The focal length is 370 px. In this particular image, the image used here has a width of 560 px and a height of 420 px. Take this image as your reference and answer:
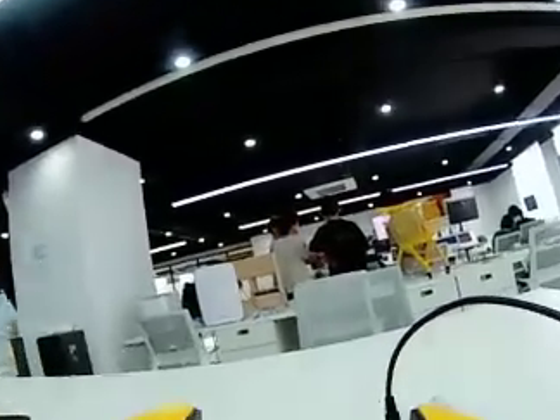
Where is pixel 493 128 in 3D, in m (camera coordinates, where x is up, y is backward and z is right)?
(1.277, -4.720, 3.176)

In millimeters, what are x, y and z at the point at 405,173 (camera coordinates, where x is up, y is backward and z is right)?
(598, -5579, 1993)

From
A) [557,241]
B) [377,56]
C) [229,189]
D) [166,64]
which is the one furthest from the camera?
[229,189]

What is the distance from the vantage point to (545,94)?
163.28 inches

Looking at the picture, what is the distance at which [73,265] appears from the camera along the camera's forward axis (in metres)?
2.59

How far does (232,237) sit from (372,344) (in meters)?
4.55

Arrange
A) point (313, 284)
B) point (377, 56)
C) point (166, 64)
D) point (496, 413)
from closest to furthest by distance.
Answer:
point (496, 413)
point (313, 284)
point (166, 64)
point (377, 56)

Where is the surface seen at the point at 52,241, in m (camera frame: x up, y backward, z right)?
(-0.232, -2.671, -1.943)

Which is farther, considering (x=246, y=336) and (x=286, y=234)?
(x=286, y=234)

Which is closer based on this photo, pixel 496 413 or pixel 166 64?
pixel 496 413

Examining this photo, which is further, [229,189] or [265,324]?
[229,189]

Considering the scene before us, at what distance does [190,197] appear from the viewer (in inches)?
203.51

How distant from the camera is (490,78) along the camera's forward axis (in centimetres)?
386.5

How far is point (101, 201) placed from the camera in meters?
2.97

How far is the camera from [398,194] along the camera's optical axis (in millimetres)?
5163

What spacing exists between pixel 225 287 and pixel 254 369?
1.63 m

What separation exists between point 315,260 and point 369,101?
80.42 inches

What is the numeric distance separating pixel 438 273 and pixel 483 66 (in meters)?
2.84

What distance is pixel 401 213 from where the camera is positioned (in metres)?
2.60

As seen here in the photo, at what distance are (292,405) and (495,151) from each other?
225.89 inches

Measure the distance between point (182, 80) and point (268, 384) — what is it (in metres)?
3.25

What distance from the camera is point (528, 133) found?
4889 millimetres

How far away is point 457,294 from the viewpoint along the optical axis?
203.0cm
